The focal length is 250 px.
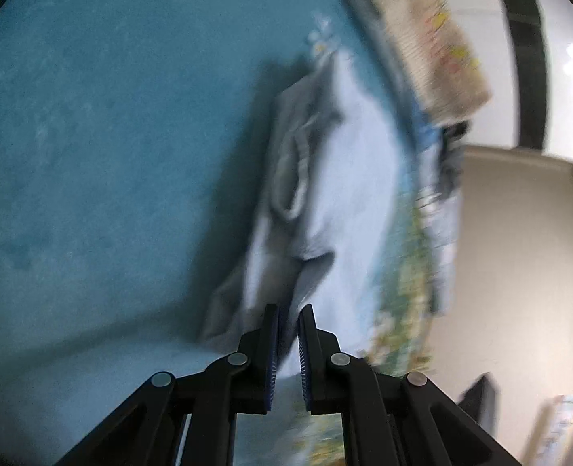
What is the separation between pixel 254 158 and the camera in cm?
14.4

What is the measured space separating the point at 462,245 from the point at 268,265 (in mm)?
1948

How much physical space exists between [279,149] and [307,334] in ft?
0.34

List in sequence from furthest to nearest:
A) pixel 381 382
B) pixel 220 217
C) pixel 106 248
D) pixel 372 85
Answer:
pixel 372 85 → pixel 220 217 → pixel 106 248 → pixel 381 382

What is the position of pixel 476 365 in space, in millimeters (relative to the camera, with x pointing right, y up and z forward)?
(1268, -859, 1103)

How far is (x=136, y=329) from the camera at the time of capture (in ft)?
0.31

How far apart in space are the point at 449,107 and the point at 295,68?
34.3 cm

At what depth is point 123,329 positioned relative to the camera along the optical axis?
0.09m

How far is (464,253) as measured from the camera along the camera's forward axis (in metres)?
1.50

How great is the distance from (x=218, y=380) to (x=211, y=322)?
6.9cm

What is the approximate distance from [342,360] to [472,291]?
186.1 cm

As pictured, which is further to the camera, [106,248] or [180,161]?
[180,161]

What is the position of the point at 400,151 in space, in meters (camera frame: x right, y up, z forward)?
(0.196, 0.142, 0.379)

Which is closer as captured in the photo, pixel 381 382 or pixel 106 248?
pixel 381 382

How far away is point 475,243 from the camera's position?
148.2 cm

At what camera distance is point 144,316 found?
0.10m

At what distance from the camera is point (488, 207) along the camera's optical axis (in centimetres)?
152.4

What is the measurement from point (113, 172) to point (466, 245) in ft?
6.66

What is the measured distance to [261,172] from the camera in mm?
150

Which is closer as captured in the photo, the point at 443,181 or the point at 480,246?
the point at 443,181

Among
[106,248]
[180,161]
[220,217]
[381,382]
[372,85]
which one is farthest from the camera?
[372,85]

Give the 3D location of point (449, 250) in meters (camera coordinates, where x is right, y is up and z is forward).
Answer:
(0.544, -0.052, 0.698)

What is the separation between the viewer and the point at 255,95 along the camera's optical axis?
138 mm
